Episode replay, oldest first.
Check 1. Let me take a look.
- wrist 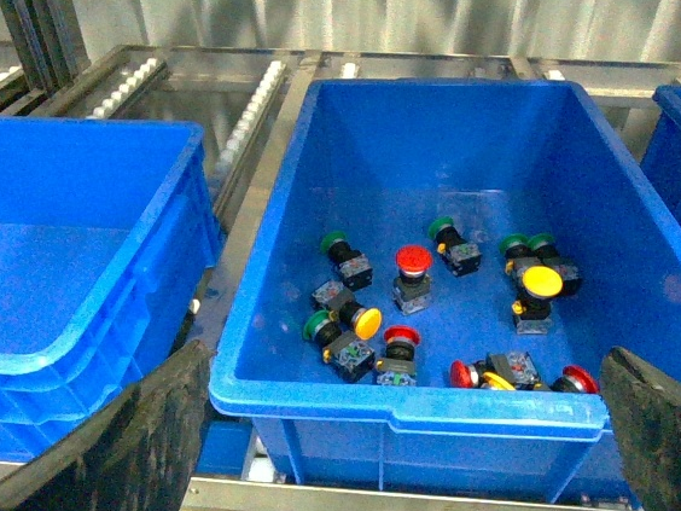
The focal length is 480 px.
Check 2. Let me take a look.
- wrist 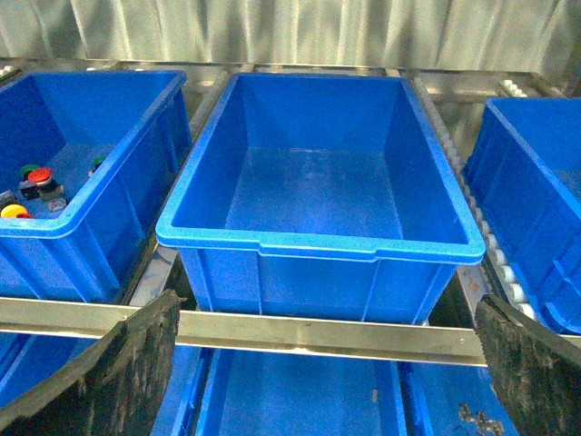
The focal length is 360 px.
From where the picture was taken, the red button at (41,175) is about 67 cm away.
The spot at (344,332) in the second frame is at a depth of 43 cm.
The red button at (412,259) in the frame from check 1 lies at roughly 52 cm from the camera.
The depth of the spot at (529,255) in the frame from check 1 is 58 cm.
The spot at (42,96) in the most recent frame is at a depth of 77 cm.
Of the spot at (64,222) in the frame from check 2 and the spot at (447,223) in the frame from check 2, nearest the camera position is the spot at (64,222) in the frame from check 2.
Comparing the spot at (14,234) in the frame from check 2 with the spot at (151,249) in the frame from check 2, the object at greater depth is the spot at (151,249) in the frame from check 2.
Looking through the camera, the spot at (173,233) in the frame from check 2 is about 38 cm away.
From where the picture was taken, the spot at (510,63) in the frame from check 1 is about 99 cm away.
